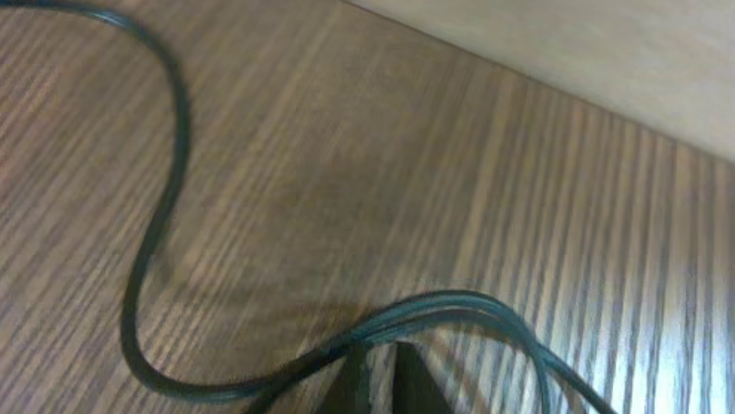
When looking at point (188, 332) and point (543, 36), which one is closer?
point (188, 332)

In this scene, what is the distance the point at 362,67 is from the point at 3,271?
11.3cm

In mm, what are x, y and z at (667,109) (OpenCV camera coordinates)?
(101, -33, 157)

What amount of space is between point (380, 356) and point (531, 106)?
9.9 cm

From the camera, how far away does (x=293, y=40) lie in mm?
157

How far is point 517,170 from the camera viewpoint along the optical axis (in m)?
0.156

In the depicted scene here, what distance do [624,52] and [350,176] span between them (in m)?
0.093

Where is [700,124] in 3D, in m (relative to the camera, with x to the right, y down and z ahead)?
(0.113, -0.028, 0.157)

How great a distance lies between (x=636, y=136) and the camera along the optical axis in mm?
168

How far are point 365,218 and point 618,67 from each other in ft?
0.312

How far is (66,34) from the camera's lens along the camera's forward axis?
144 mm

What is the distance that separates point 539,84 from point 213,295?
5.05 inches

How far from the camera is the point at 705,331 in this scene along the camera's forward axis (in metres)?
0.149

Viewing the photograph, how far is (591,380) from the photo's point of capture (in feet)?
0.450

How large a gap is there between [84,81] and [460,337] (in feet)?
0.426

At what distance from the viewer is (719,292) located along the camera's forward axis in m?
0.155

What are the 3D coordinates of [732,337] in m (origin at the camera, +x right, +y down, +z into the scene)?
(0.117, 0.042, 0.150)

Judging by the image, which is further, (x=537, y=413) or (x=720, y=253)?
(x=720, y=253)

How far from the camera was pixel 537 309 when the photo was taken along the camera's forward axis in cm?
14.2

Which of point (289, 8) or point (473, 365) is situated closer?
point (473, 365)

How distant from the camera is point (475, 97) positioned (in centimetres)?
16.2
